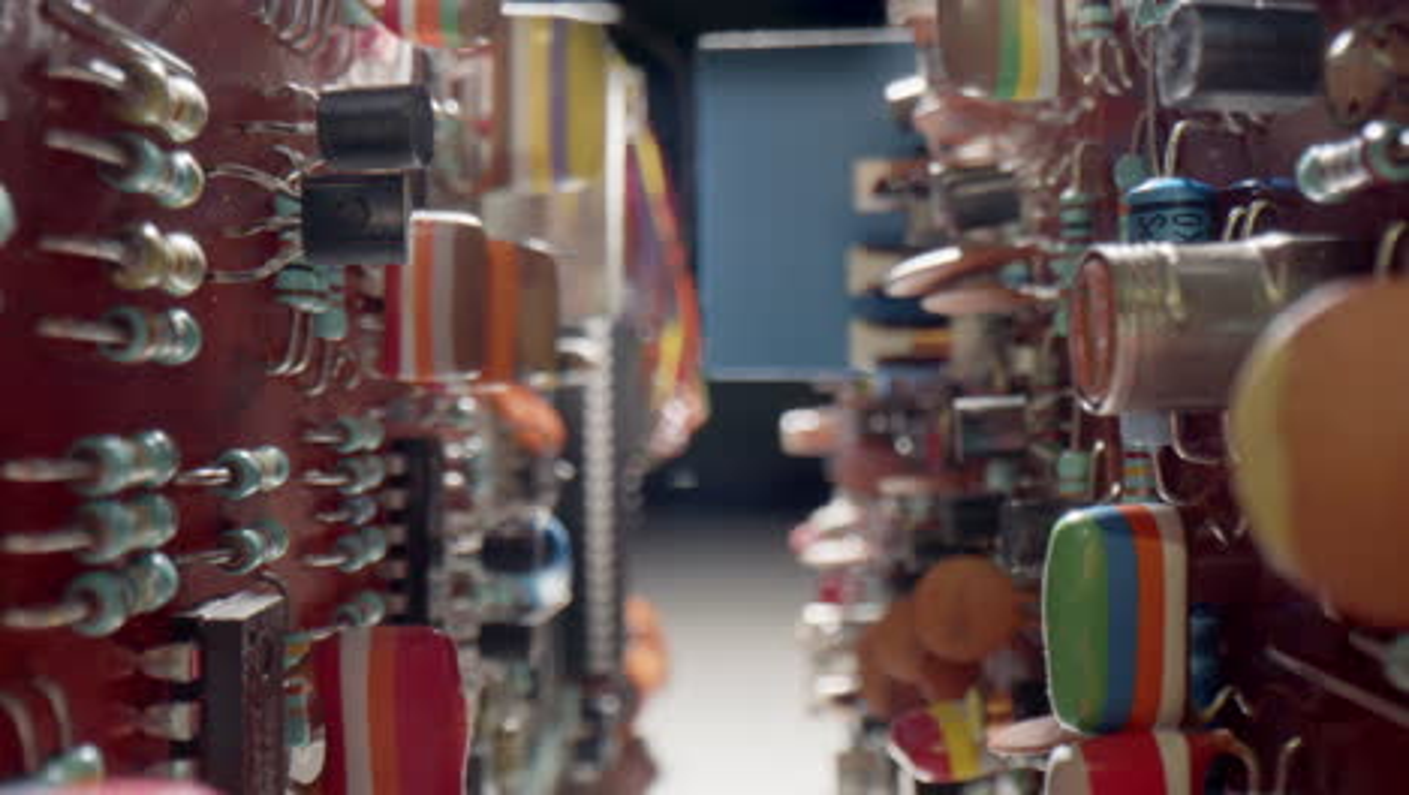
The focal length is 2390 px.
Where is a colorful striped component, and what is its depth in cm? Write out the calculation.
Pixel: (1118, 618)
Edge pixels: (1115, 730), (1118, 507)
Apparent size = sqrt((1118 - 1115)**2 + (730 - 507)**2) = 223 px
Physical size ~ 1.1 cm
Distance = focal length * physical size / apparent size = 2390 * 1.1 / 223 = 11.8 cm
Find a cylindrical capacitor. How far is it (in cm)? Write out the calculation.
Pixel: (1184, 314)
Edge pixels: (1073, 365), (1356, 242)
Apparent size = sqrt((1356 - 1073)**2 + (365 - 242)**2) = 309 px
Physical size ~ 1.4 cm
Distance = focal length * physical size / apparent size = 2390 * 1.4 / 309 = 10.8 cm
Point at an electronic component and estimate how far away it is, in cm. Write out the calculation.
Pixel: (365, 127)
Edge pixels: (242, 124), (435, 130)
Apparent size = sqrt((435 - 242)**2 + (130 - 124)**2) = 193 px
Physical size ~ 1.0 cm
Distance = focal length * physical size / apparent size = 2390 * 1.0 / 193 = 12.4 cm
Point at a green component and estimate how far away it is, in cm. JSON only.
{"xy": [158, 173], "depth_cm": 11.2}
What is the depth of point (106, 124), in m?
0.111
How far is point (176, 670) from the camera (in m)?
0.116
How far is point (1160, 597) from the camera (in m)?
0.115
